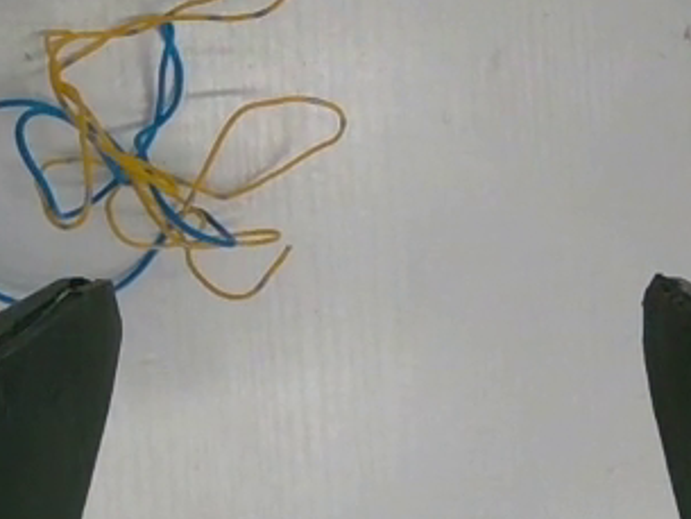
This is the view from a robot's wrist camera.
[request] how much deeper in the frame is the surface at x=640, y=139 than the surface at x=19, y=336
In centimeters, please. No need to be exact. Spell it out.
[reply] twenty-two centimetres
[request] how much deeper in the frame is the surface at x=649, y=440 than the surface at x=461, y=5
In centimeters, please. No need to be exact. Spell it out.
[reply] five centimetres
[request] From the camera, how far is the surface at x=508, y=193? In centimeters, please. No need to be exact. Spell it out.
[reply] thirty-three centimetres
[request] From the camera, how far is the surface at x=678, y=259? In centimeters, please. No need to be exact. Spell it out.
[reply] thirty-five centimetres
